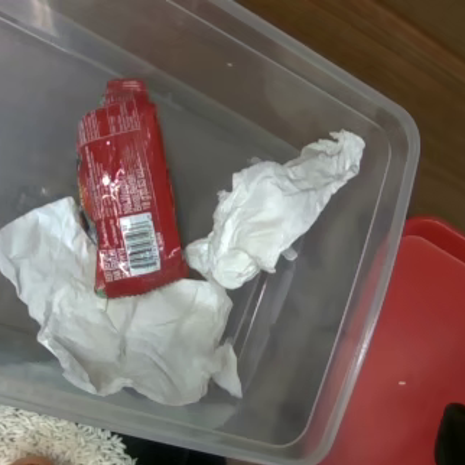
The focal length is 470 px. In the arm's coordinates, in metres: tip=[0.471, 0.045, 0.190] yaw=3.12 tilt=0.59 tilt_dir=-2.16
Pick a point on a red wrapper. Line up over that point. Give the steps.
Red wrapper: pixel (127, 188)
Spot straight below the gripper: (105, 335)
Offset right in the image ~ 0.010 m
Offset up in the image ~ 0.078 m
Image right, in the arm's axes = (cos(yaw), sin(yaw)) = (cos(3.12), sin(3.12)) = (-1.000, 0.022)
Image up, in the arm's axes = (-sin(yaw), cos(yaw)) = (-0.022, -1.000)
Move = offset right * image right + offset up * image up = 0.010 * (-1.000, 0.022) + 0.078 * (-0.022, -1.000) = (-0.012, -0.078) m
Target = tip + move = (0.471, 0.045) + (-0.012, -0.078) = (0.459, -0.033) m
Length of the move = sqrt((-0.012)**2 + (-0.078)**2) = 0.079 m
Lined up already (within 0.02 m)? 0.079 >= 0.02, so no
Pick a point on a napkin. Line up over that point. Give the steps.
Napkin: pixel (140, 332)
Spot straight below the gripper: (105, 335)
Offset right in the image ~ 0.021 m
Offset up in the image ~ -0.001 m
Image right, in the arm's axes = (cos(yaw), sin(yaw)) = (cos(3.12), sin(3.12)) = (-1.000, 0.022)
Image up, in the arm's axes = (-sin(yaw), cos(yaw)) = (-0.022, -1.000)
Move = offset right * image right + offset up * image up = 0.021 * (-1.000, 0.022) + (-0.001) * (-0.022, -1.000) = (-0.021, 0.001) m
Target = tip + move = (0.471, 0.045) + (-0.021, 0.001) = (0.450, 0.046) m
Length of the move = sqrt((-0.021)**2 + 0.001**2) = 0.021 m
Lined up already (within 0.02 m)? 0.021 >= 0.02, so no
